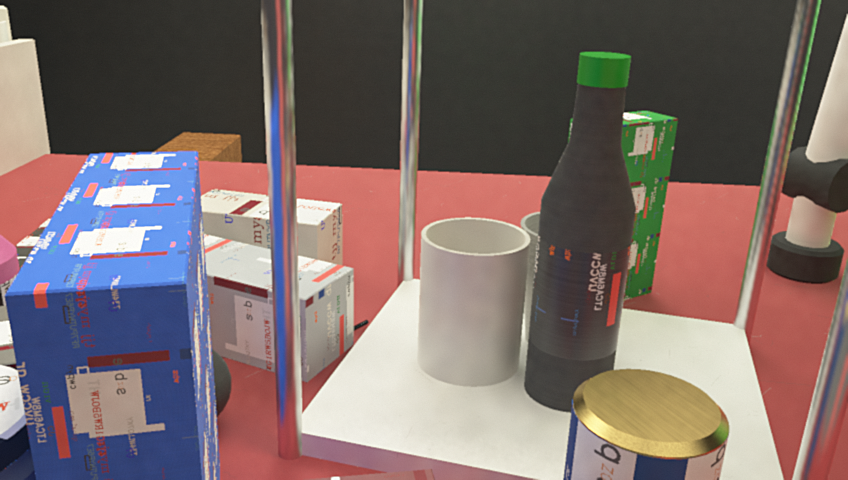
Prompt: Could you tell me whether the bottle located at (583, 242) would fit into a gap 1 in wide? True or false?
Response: false

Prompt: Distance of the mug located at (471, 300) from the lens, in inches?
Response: about 20.3 in

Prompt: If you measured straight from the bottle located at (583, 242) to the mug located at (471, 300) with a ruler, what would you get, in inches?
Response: about 3.5 in

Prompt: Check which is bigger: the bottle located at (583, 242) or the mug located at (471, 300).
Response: the bottle

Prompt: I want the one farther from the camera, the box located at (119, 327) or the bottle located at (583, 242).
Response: the bottle

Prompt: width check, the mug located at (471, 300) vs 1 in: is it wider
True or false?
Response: true

